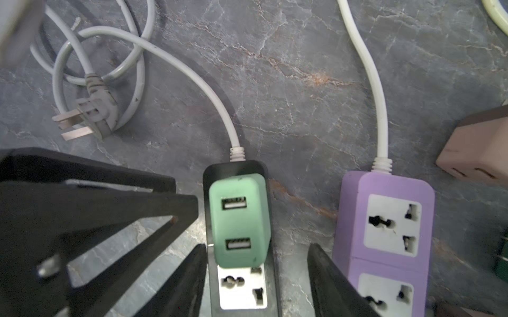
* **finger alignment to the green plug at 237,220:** left by 0.8 cm, then up by 2.1 cm
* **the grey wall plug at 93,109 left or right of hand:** left
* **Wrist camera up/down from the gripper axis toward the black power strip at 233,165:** up
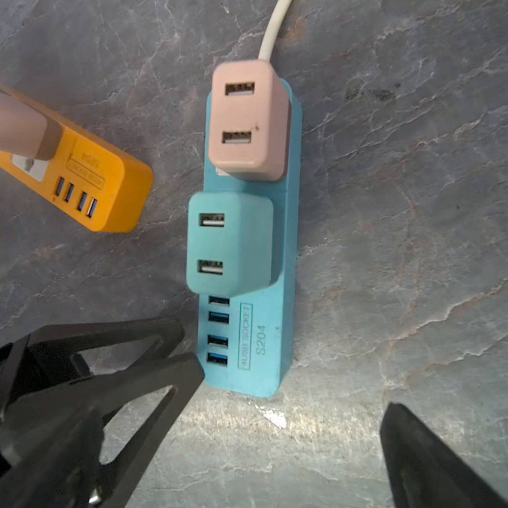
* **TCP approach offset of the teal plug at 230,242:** 5.7 cm
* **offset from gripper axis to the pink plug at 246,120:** right by 0.4 cm, then up by 6.6 cm
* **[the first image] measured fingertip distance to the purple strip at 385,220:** 9.3 cm
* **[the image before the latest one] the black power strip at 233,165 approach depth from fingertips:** 5.6 cm
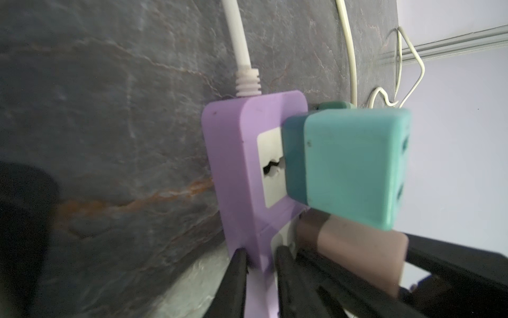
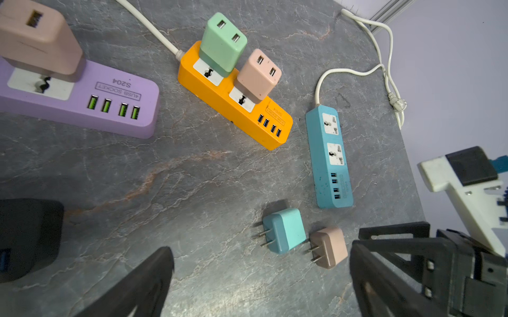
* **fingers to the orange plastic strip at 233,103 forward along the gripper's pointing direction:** 16.4 cm
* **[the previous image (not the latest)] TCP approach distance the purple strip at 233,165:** 0.7 cm
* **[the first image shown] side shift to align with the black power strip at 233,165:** left by 1.6 cm
